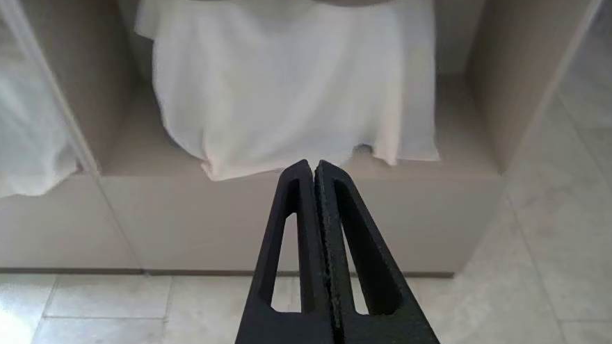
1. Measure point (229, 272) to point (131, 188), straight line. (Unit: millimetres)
Around 391mm.
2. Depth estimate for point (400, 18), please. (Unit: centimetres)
Estimated at 78.2cm.
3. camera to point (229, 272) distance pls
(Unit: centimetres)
That's 120.4cm.
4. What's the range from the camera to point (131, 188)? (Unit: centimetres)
Close to 94.1cm.
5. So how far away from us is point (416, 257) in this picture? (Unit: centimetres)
Roughly 114.5cm.
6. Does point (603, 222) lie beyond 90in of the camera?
No
